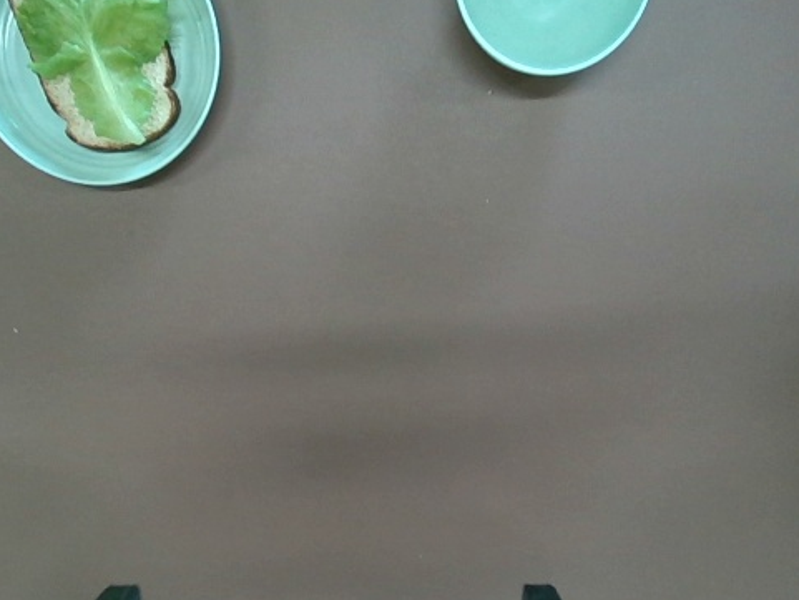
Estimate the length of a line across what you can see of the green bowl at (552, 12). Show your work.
Real span ≈ 12.7 cm
Opposite edges: (460, 12), (642, 12)
Span in the image = 642 − 460 = 182 px
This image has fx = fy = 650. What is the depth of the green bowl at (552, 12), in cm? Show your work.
Distance = focal length × real span ÷ span in the image = 650 × 12.7 ÷ 182 = 45.4 cm
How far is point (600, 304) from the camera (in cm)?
53.2
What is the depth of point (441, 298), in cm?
53.5
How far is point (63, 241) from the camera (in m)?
0.54
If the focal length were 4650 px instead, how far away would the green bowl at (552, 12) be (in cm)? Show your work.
Distance = focal length × real span ÷ span in the image = 4650 × 12.7 ÷ 182 = 324.5 cm
